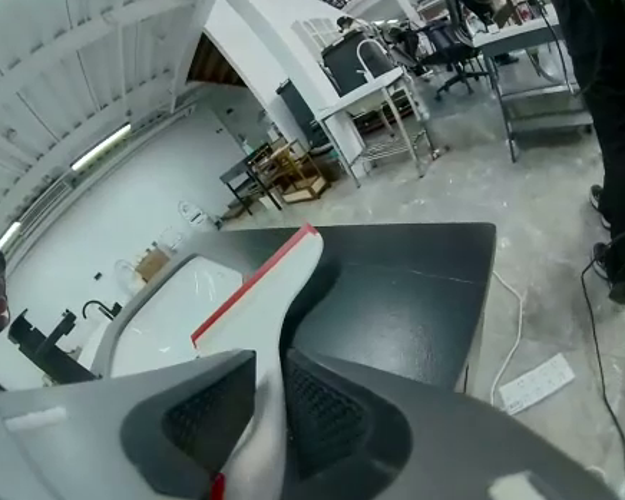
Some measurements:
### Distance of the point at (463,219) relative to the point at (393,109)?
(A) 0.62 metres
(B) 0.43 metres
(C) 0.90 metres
C

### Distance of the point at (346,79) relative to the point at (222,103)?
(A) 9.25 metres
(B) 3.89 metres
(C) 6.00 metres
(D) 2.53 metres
B

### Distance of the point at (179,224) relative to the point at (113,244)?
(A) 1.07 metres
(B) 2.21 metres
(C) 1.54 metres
C

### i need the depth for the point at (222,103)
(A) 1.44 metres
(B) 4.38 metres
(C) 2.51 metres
B

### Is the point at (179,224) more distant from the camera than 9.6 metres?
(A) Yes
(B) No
B

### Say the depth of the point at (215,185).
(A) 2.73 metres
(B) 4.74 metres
B

